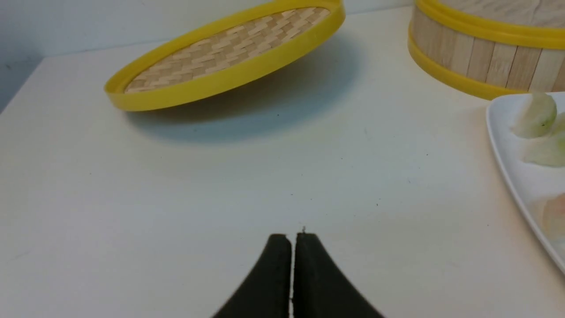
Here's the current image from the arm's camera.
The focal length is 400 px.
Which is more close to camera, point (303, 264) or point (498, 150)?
point (303, 264)
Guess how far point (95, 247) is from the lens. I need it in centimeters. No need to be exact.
about 29 cm
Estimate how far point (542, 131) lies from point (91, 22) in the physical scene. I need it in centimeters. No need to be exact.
about 52 cm
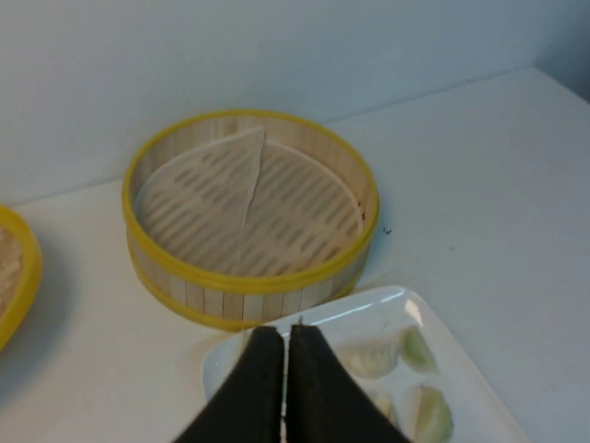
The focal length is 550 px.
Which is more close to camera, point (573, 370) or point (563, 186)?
point (573, 370)
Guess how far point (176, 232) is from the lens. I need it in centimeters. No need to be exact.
about 55 cm
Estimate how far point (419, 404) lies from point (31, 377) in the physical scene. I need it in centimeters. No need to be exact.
about 33 cm
